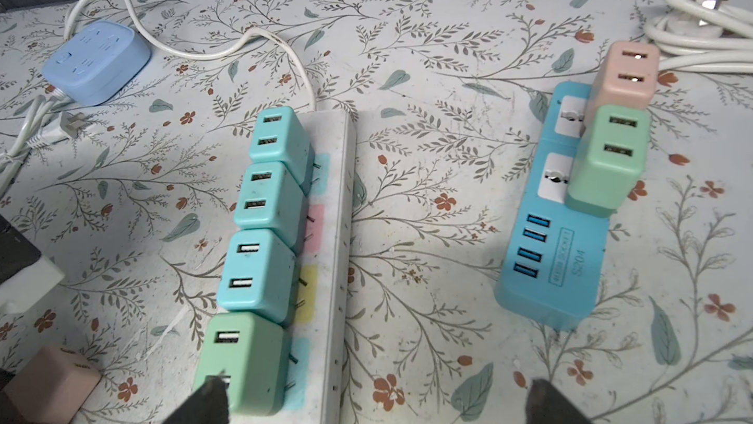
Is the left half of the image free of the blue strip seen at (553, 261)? Yes
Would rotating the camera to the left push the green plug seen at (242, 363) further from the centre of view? No
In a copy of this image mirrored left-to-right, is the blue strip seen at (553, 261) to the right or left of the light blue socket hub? Left
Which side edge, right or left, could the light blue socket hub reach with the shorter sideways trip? Left
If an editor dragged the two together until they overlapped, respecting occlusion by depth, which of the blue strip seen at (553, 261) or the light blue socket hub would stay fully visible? The blue strip
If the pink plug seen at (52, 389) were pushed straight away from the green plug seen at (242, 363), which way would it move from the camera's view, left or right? Left
